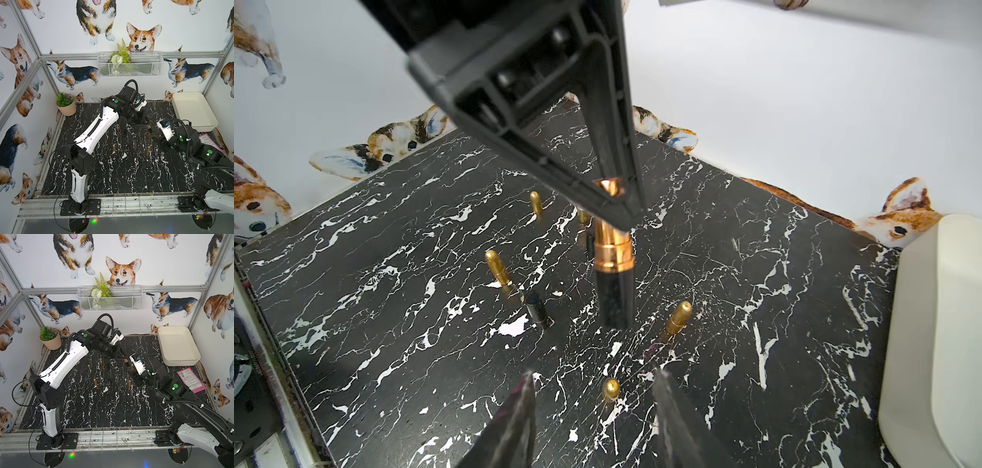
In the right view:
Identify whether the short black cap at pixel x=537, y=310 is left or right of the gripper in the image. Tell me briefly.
left
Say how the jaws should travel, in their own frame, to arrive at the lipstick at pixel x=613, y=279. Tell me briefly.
Estimate: 0.006 meters right, 0.019 meters up and 0.035 meters forward.
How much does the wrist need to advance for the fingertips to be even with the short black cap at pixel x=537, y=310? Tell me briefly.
Still 0.183 meters.
